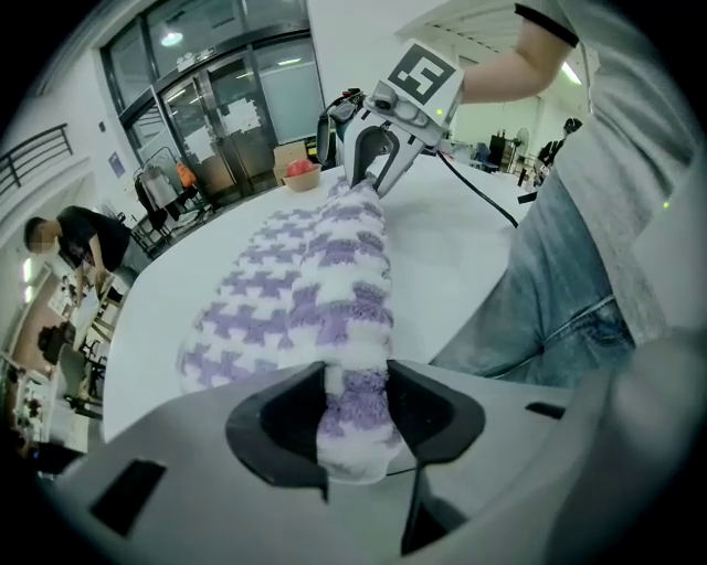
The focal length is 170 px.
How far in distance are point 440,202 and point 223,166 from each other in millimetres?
6206

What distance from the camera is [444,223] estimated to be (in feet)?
1.140

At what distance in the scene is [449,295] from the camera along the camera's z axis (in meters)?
0.230

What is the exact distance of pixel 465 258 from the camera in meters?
0.275

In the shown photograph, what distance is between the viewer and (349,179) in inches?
8.82

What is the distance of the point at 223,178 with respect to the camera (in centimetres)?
384.0

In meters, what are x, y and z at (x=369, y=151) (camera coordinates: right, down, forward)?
(0.014, -0.192, 0.213)

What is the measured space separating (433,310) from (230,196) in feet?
20.868

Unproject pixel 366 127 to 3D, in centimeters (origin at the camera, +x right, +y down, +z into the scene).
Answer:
(0.8, -21.1, 18.3)

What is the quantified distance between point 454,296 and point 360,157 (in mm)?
243

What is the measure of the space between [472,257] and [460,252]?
24mm

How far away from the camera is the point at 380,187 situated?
21.9 centimetres

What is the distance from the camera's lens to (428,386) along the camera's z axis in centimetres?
7.3

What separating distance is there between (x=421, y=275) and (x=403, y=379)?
196 millimetres

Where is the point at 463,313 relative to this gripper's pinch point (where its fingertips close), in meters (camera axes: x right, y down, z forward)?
(0.132, -0.011, 0.098)

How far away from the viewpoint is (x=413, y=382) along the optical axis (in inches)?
3.17

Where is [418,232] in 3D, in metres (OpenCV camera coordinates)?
(0.118, -0.103, 0.330)

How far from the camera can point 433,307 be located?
0.220 metres

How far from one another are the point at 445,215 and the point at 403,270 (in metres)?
0.220
